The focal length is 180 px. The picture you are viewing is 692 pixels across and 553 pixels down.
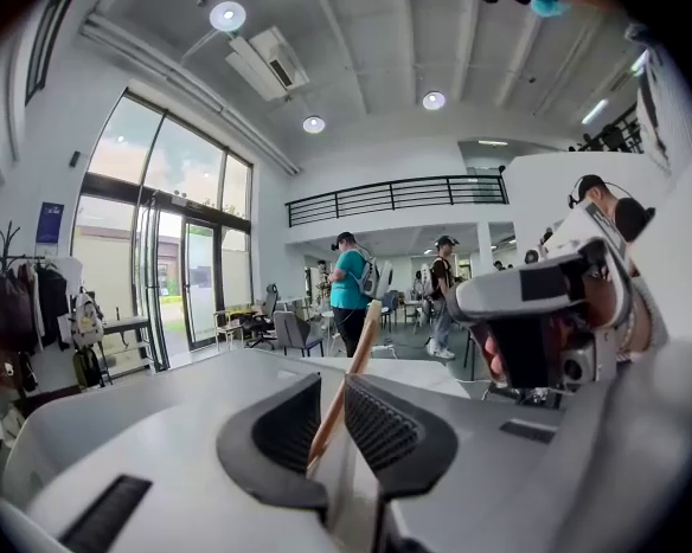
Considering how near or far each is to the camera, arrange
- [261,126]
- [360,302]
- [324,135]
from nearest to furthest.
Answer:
[360,302] → [261,126] → [324,135]

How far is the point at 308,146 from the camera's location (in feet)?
17.55

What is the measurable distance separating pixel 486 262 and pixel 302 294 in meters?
5.68

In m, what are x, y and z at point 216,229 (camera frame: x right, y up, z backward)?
(-2.775, 1.062, -3.250)

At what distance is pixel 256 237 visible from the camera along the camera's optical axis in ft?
13.85

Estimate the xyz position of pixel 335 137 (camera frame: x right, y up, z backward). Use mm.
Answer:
(-261, 4583, -5089)

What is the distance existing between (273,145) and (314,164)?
157.0cm

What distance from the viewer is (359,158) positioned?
495.6cm

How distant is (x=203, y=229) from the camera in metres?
2.97

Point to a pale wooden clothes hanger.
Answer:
(365,338)

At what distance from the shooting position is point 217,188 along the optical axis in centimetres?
332.1

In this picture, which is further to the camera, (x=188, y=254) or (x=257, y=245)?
(x=257, y=245)

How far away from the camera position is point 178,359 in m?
2.10

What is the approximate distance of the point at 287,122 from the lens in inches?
172.23

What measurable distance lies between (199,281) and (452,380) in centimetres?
399.1

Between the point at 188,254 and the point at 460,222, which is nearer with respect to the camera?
the point at 188,254

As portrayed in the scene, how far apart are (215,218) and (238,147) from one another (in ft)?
6.98

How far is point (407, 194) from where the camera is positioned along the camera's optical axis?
15.286 feet
